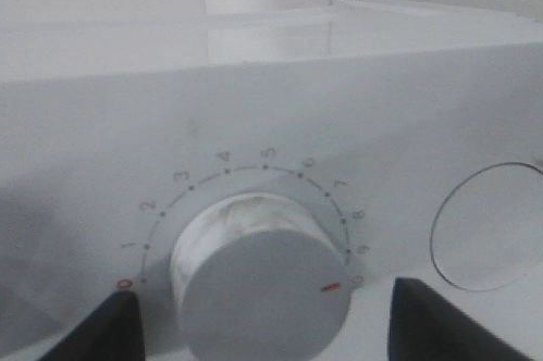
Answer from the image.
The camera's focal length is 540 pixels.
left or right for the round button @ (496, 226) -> Right.
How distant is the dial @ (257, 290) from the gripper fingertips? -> Roughly 14 millimeters.
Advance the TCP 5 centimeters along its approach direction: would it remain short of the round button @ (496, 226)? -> Nope.
